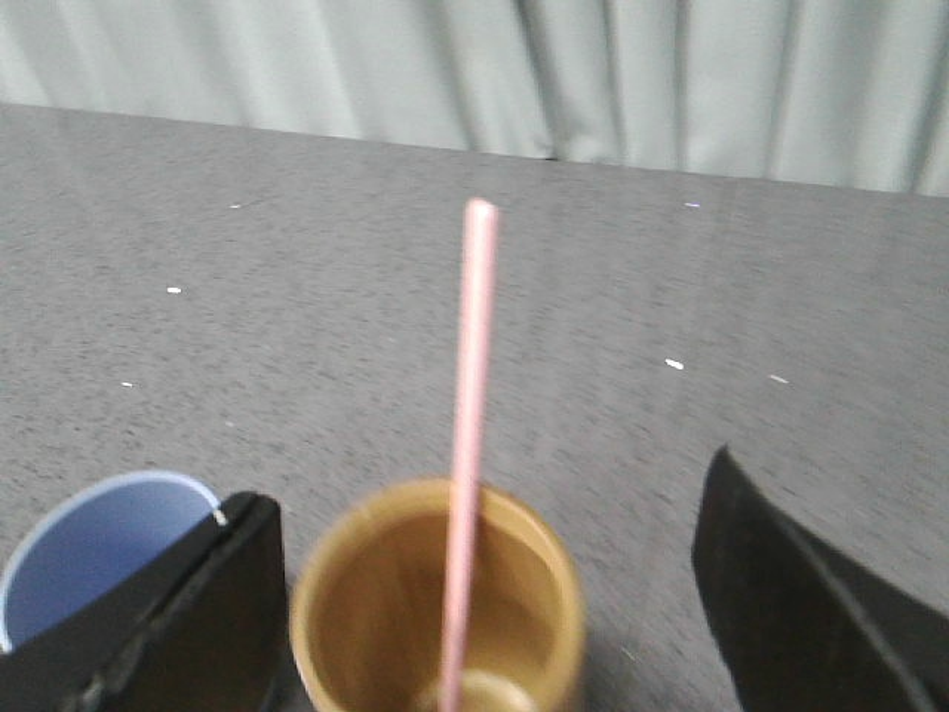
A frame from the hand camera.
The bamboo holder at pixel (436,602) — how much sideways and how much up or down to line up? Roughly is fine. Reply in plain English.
That's 2 cm left and 11 cm down.
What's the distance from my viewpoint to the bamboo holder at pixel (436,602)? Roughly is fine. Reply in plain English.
The bamboo holder at pixel (436,602) sits about 27 cm away.
